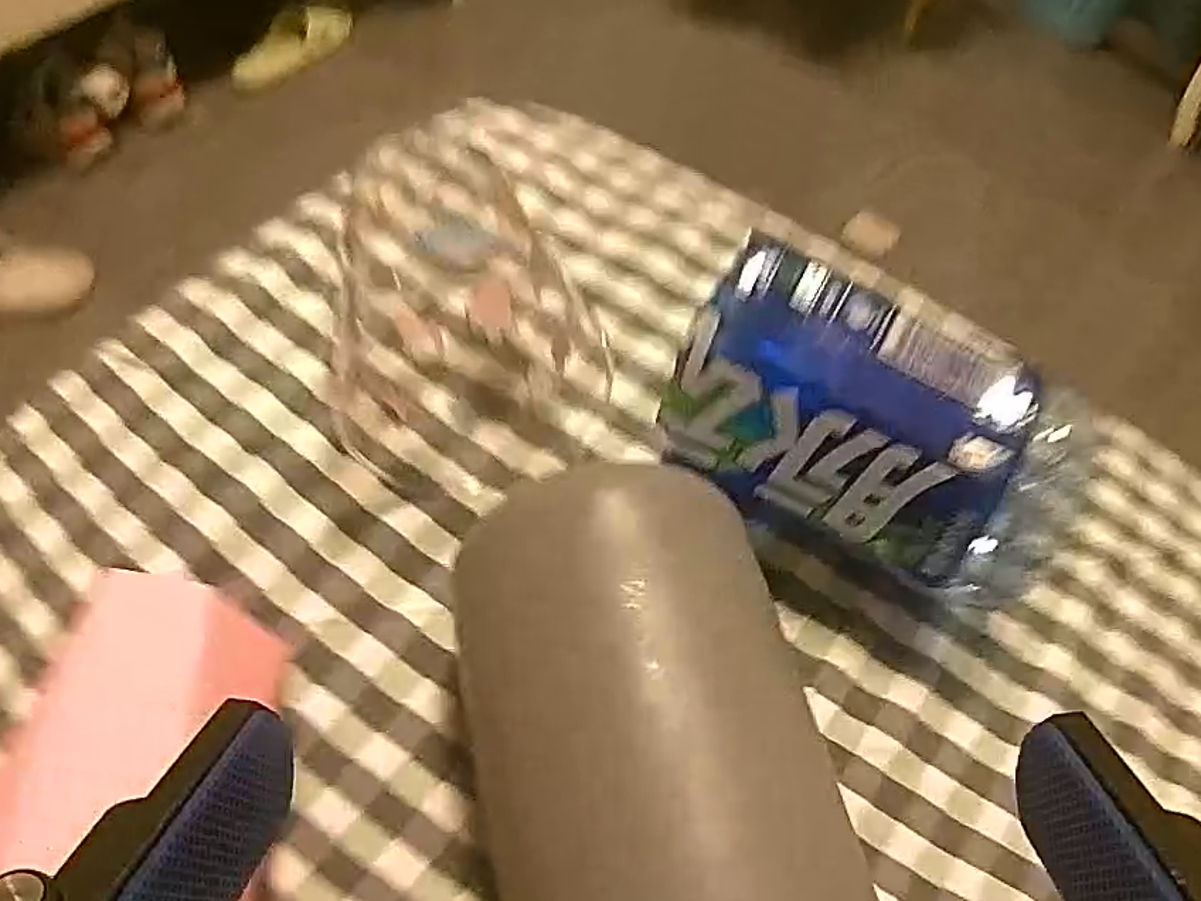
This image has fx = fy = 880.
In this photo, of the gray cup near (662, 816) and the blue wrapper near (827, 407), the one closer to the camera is the gray cup.
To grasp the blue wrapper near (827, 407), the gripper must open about fifty-nine millimetres.
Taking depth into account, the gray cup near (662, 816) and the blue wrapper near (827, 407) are one hundred eight millimetres apart.
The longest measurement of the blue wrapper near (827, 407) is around eighty-six millimetres.
